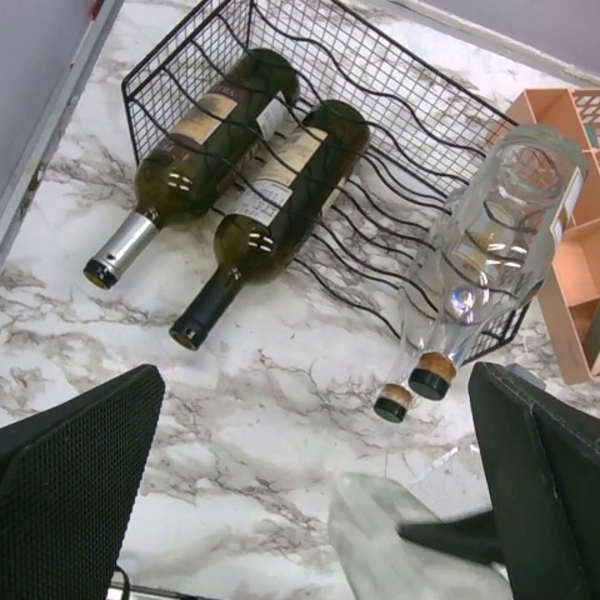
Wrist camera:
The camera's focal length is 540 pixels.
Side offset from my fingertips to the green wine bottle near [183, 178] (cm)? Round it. Left by 13 cm.
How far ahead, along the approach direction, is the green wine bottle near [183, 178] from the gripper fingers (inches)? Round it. 12 in.
